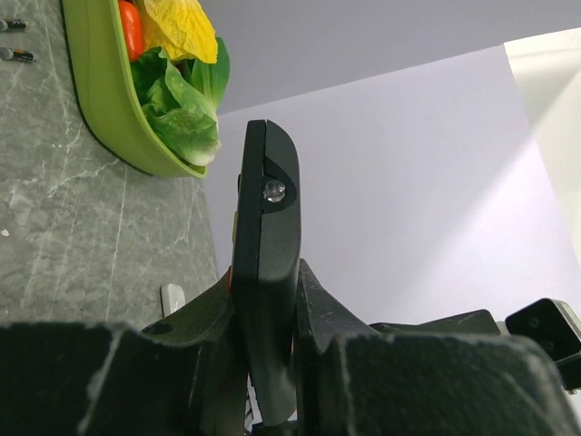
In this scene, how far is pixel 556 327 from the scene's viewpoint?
9.95 inches

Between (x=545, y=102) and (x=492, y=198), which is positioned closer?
(x=492, y=198)

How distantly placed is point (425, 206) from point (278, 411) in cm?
85.1

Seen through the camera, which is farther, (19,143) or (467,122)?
(467,122)

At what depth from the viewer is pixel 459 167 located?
0.903 meters

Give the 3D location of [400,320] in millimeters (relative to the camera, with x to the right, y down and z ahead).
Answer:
(261, 234, 830)

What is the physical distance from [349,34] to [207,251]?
0.595m

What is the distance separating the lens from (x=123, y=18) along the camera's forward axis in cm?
43.8

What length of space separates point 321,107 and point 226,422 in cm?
97.2

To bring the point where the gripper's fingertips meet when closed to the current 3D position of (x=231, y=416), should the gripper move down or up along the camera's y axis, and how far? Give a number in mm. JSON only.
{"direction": "down", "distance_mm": 27}

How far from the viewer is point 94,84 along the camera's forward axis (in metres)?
0.409

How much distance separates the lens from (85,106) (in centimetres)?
41.7

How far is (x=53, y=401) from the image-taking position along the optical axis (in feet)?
0.098

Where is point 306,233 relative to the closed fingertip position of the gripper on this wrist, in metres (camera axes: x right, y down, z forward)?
(0.049, 0.016, 0.744)

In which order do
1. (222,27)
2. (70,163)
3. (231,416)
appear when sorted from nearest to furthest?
1. (231,416)
2. (70,163)
3. (222,27)

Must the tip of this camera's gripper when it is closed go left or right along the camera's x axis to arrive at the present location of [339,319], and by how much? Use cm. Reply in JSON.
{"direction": "right", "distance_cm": 1.8}

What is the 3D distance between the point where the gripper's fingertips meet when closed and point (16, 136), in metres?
0.304

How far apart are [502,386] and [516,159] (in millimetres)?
1048

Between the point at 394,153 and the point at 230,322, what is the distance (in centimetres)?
91.2

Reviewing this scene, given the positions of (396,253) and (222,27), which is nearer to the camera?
(222,27)

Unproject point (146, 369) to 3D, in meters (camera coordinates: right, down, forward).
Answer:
(-0.017, 0.017, 0.041)

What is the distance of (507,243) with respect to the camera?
2.806 ft

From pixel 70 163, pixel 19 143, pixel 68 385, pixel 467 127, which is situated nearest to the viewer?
pixel 68 385

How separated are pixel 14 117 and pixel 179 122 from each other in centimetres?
16.3

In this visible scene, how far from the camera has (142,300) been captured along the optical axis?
18.27 inches

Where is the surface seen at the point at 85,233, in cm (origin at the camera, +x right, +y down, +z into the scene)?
(-21.8, 1.5, 37.8)

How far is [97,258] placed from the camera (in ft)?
1.273
